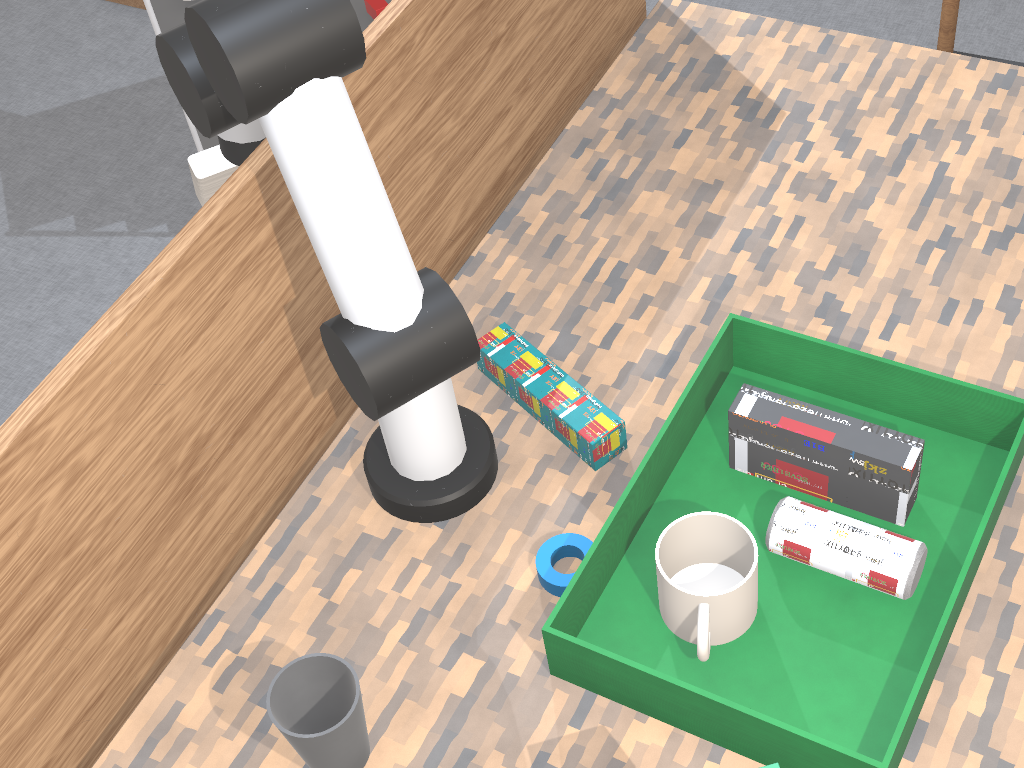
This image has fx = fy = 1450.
depth of the box at (x=552, y=396)
Roughly is fine. -> 1.4 m
How much distance separates the camera from the can at (x=846, y=547)? Roughly is fine. -> 1.3 m
For my depth test, please say which of the cup at (x=317, y=708) and point (x=517, y=309) is the farther object. -> point (x=517, y=309)
What depth would a depth sensor at the camera report for point (x=321, y=738)? Roughly is fine. -> 1.2 m
How far away does point (x=894, y=284) sit from the point where this was shot? Roughly is fine. -> 1.5 m
Now find how far the box at (x=552, y=396) is from the cup at (x=317, y=708). Roughly is fine. -> 0.4 m
What is the true 3D distance from the can at (x=846, y=547) to point (x=851, y=384)? Roughly is fine. -> 0.2 m
how far apart point (x=321, y=738) and point (x=471, y=169)
Roughly is fine. -> 0.7 m
